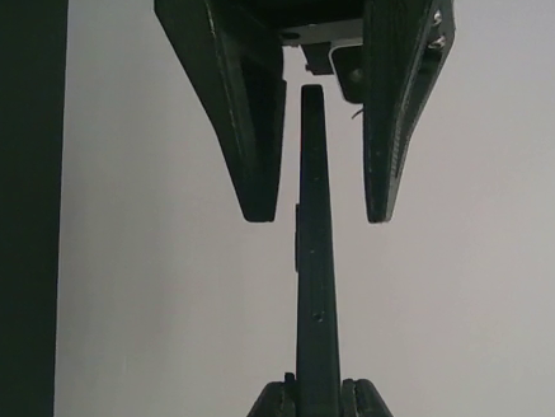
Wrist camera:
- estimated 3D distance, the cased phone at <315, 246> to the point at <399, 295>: 0.442 m
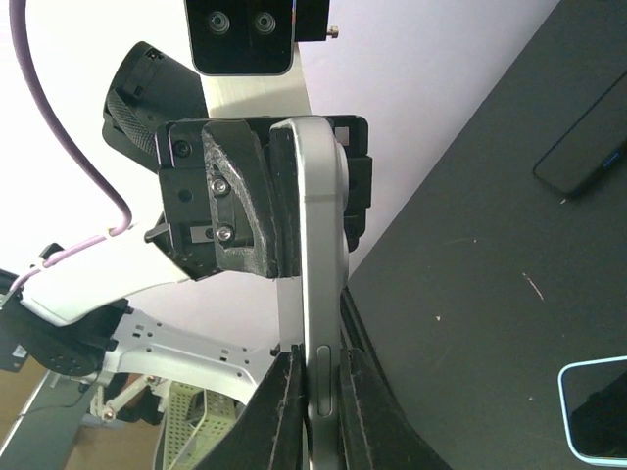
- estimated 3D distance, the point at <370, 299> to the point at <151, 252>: 0.428 m
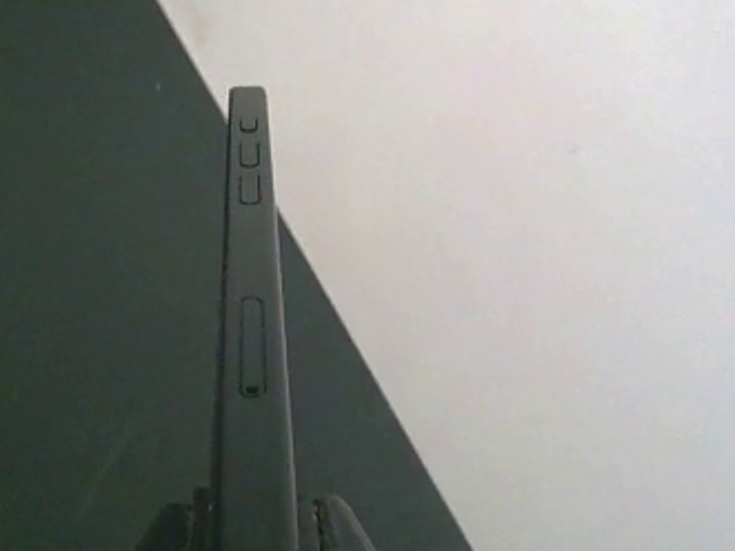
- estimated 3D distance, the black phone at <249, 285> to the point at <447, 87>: 0.407 m
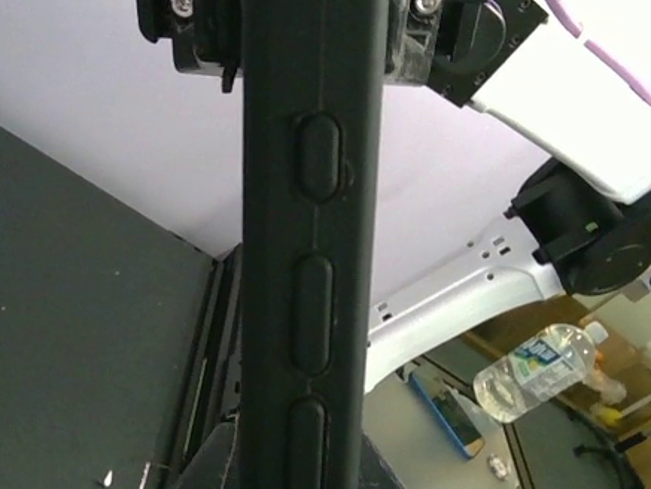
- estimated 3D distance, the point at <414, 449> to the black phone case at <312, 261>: 0.772 m
